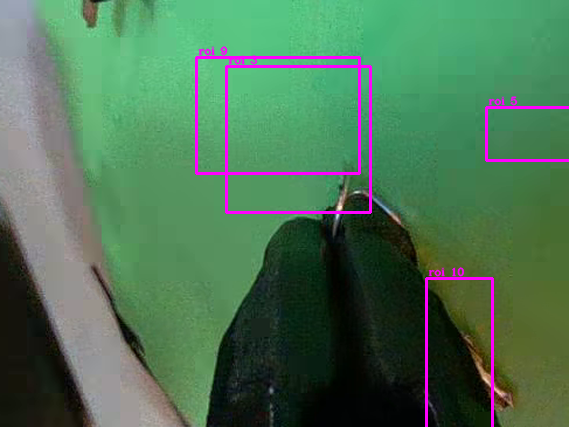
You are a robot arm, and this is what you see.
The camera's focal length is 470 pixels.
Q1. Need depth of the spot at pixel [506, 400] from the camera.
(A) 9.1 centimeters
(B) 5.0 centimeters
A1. (A)

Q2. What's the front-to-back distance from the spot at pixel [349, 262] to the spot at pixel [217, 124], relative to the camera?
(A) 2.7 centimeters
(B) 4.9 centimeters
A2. (B)

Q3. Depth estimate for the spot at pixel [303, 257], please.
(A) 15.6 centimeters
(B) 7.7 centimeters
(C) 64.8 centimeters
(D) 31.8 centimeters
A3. (B)

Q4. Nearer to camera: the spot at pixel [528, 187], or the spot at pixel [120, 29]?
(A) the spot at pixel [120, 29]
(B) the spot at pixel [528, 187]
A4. (B)

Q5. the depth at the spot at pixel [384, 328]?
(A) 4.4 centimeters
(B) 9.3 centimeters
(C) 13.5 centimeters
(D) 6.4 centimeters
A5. (D)

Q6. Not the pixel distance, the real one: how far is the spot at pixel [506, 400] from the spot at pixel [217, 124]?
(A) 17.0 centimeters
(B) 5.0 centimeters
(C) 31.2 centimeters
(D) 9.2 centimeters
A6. (D)

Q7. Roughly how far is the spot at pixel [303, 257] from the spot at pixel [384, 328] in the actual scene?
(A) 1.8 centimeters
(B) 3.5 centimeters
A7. (A)

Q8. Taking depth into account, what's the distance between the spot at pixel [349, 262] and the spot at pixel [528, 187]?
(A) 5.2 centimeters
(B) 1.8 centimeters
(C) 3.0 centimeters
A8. (C)

